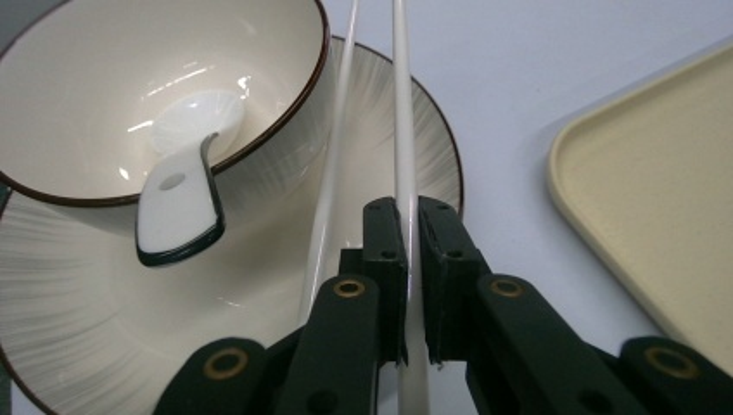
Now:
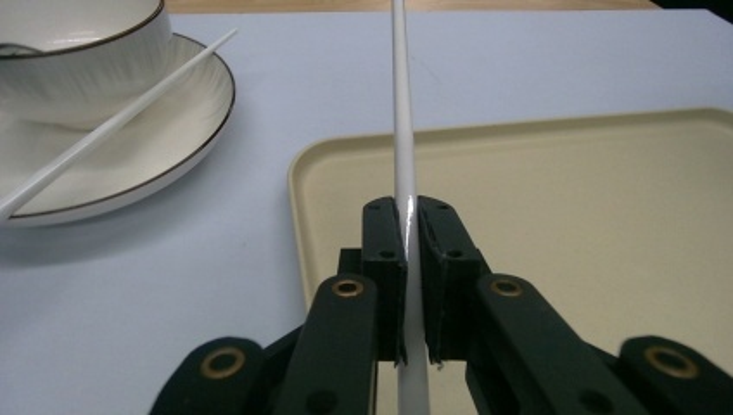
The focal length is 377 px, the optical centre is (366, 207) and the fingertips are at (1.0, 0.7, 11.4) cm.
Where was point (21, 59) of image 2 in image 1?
[233, 165]
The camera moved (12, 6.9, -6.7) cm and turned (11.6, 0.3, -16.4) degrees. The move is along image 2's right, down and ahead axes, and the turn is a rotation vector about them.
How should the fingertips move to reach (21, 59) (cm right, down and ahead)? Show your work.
Same point in image 1: (233, 165)
Lens distortion: small
With the camera's turn undone = (233, 165) rotated by (-11.6, -0.3, 16.4) degrees = (239, 205)
Disparity in x = 239 - 21 = 218 px
Pixels from centre = 239 - 366 = -127 px
Depth = (focal length · move right - pixels from centre · move ahead) / disparity = (377 · 12 - (-127) · (-6.7)) / 218 = (4524 - 850.9) / 218 = 3673.1 / 218 = 16.8 cm
Right of the camera ≈ -15.5 cm
Down from the camera ≈ -6.7 cm
Offset = (right, down, depth) - fingertips = (-15.5, -6.7, 16.8) - (1.0, 0.7, 11.4) = (-16.5, -7.4, 5.4) cm
Would the fingertips close on that exact spot? no
